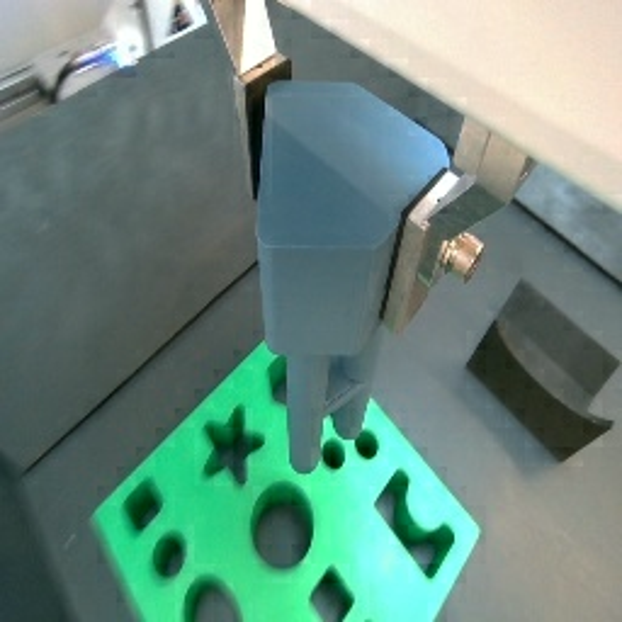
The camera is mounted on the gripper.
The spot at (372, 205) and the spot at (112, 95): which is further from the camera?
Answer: the spot at (112, 95)
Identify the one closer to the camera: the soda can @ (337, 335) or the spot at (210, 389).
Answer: I can't spot any soda can.
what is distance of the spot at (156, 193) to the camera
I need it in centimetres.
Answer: 40.8 cm
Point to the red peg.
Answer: This image doesn't seem to have a red peg in it.
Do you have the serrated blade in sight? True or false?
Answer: false
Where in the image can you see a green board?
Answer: (173, 499)
